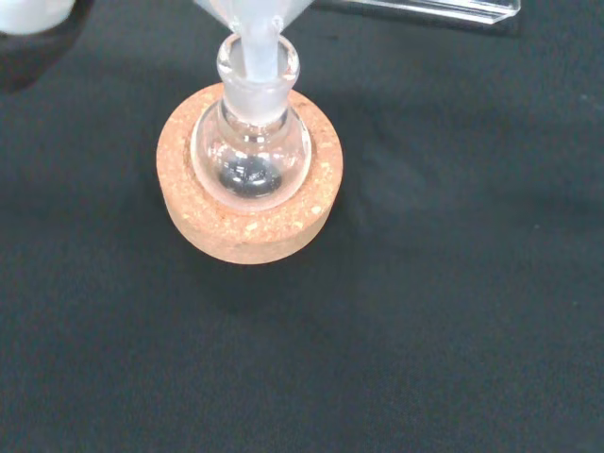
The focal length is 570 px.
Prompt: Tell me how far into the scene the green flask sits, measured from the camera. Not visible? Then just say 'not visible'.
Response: not visible

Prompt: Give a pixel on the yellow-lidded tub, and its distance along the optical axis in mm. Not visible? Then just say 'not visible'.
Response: not visible

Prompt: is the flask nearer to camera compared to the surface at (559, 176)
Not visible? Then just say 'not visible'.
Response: yes

